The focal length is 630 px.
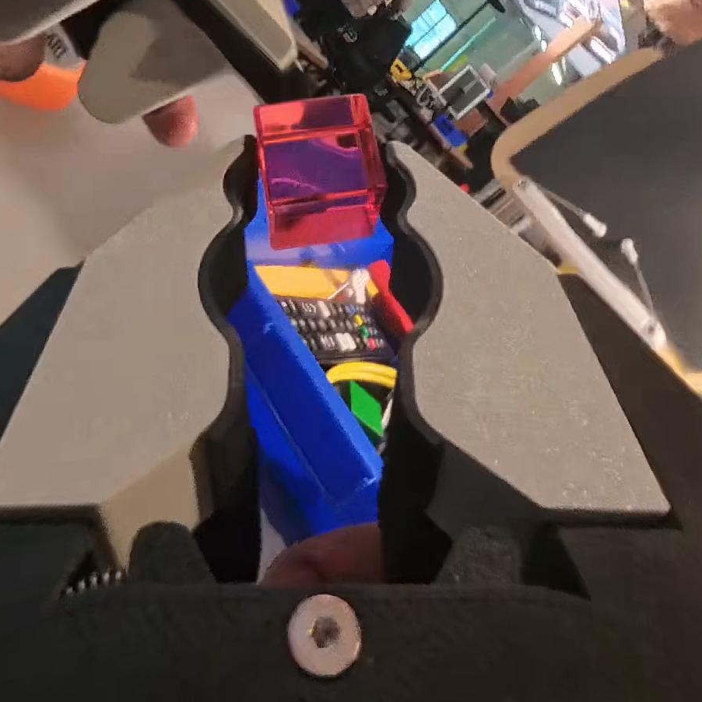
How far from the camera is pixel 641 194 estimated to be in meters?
0.64

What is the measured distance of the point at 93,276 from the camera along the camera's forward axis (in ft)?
0.30

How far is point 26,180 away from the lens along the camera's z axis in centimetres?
27.8

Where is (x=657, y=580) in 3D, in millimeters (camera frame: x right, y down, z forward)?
(28, 19, 66)

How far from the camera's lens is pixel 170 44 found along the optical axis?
0.18 m

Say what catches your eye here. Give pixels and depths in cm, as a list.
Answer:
- translucent red cube (318, 169): 12.1 cm

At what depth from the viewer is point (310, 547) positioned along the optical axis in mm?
228

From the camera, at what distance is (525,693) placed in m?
0.06

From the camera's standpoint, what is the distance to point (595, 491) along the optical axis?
0.07 metres

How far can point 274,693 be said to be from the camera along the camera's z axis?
55 mm
